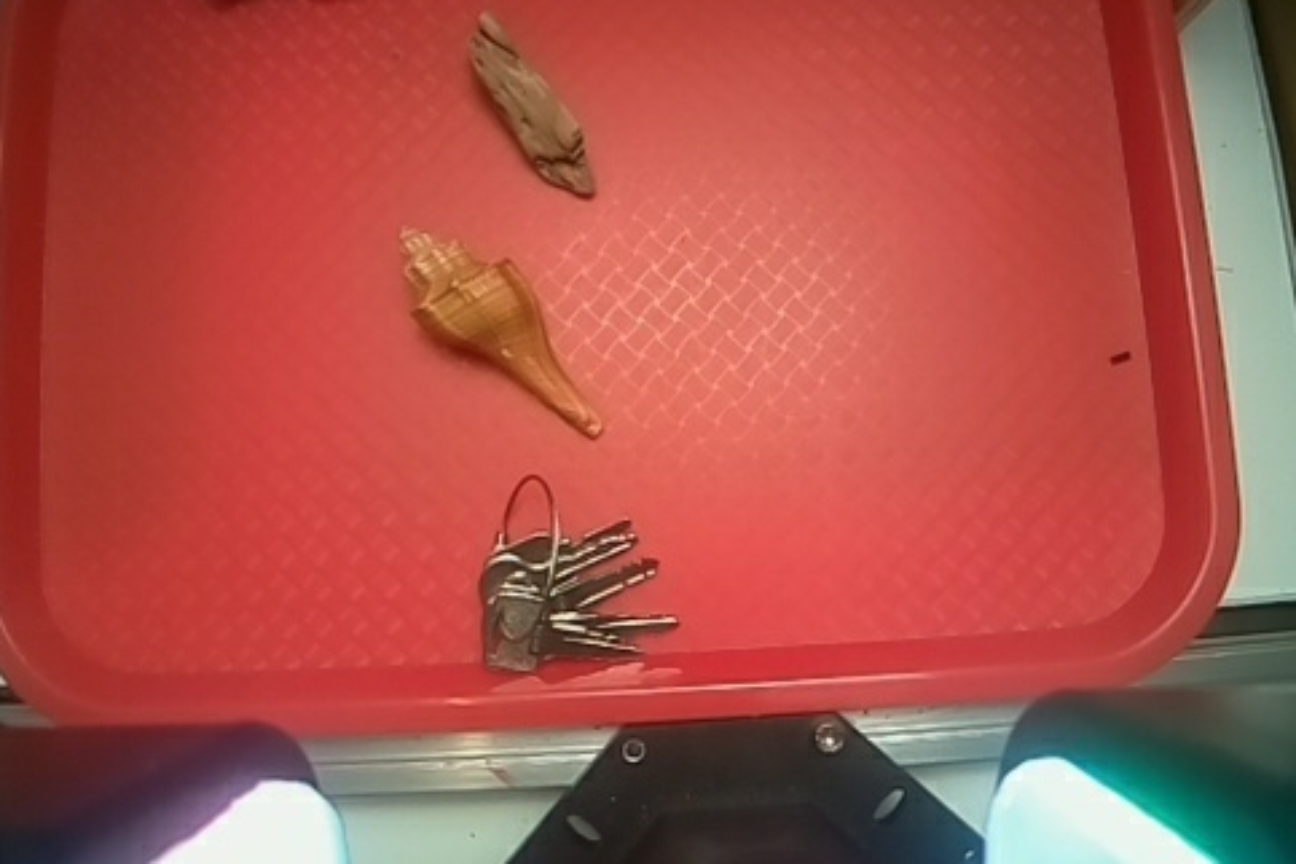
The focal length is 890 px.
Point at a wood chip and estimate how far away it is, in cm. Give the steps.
Position in the image: (532, 105)
Endpoints: (475, 32), (592, 196)
Apparent span = sqrt((592 - 475)^2 + (196 - 32)^2) = 201 px
Actual span: about 6.6 cm
Depth = focal length * actual span / apparent span = 890 * 6.6 / 201 = 29.2 cm
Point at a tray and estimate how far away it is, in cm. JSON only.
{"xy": [894, 275], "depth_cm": 29.6}
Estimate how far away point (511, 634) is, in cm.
27.8
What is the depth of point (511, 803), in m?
0.28
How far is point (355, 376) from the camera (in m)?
0.30
